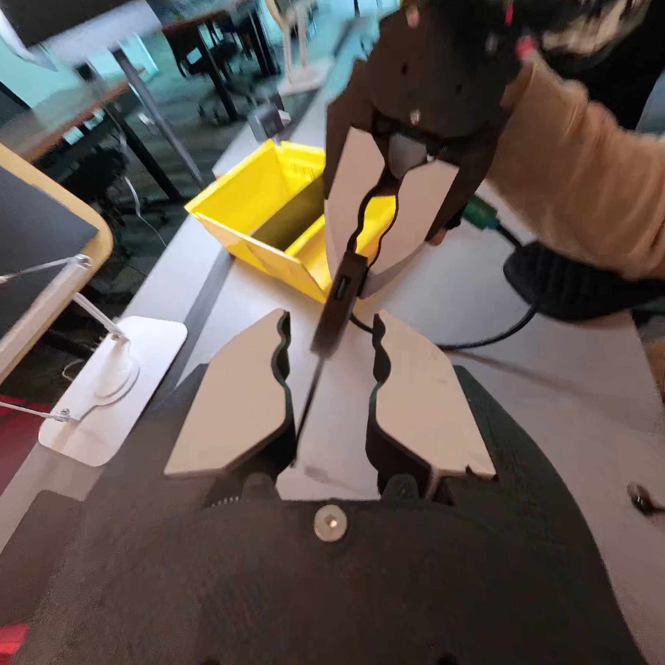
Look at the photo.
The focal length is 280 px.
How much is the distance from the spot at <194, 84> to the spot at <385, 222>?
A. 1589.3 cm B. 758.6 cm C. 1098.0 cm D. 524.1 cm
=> D. 524.1 cm
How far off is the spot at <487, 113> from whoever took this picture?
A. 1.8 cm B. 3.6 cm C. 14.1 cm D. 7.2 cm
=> C. 14.1 cm
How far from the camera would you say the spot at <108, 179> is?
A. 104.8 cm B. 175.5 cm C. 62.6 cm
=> B. 175.5 cm
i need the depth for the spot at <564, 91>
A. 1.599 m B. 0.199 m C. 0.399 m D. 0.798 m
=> B. 0.199 m
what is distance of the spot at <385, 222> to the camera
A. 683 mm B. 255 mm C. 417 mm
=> C. 417 mm
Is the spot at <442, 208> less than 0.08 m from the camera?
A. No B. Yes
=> A. No
